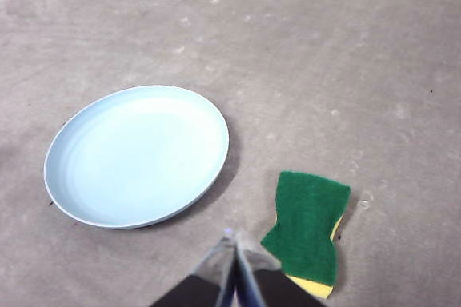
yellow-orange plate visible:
nope
sponge position in the image:
<310, 227>
plate position in the image:
<137, 154>
